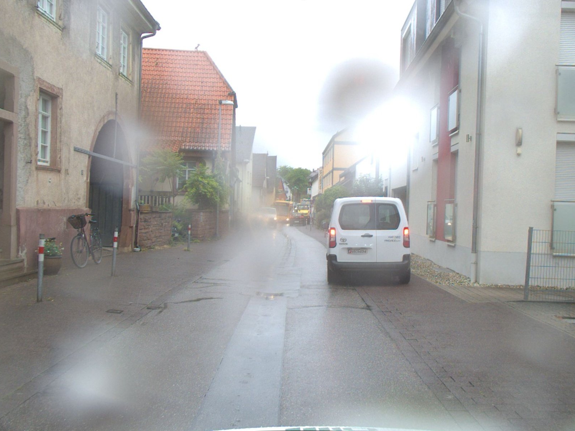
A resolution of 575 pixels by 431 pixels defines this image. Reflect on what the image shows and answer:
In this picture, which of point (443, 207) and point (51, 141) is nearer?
point (51, 141)

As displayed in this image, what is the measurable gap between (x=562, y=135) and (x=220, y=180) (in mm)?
17770

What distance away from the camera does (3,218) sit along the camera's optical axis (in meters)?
10.5

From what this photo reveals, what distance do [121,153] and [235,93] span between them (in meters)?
14.0

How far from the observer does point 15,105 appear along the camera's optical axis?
35.2 feet

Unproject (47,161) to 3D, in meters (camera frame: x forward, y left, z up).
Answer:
(12.64, 5.17, 1.11)

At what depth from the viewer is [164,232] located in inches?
846

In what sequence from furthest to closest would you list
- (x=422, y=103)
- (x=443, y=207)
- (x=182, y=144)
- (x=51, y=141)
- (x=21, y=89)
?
(x=182, y=144)
(x=422, y=103)
(x=443, y=207)
(x=51, y=141)
(x=21, y=89)

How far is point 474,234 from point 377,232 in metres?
3.04

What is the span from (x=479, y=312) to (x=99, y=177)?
13419 mm

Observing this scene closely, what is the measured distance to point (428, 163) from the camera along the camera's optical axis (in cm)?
1954

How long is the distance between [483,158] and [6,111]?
9.87 meters

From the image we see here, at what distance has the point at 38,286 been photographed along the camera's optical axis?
9980mm

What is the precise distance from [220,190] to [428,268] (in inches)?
550

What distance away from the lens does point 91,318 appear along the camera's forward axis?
25.1ft

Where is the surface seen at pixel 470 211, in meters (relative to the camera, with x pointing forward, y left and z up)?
(13.96, -4.45, 0.09)

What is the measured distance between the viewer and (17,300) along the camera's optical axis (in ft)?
28.3

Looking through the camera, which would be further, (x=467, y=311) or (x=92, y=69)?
(x=92, y=69)

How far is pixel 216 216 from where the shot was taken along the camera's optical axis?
2812 cm

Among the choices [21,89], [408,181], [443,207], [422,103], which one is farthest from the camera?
[408,181]

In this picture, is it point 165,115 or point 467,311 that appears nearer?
point 467,311

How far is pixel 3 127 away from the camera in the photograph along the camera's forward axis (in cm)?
1109

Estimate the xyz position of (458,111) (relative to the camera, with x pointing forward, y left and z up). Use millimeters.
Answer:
(14999, -4442, 2595)
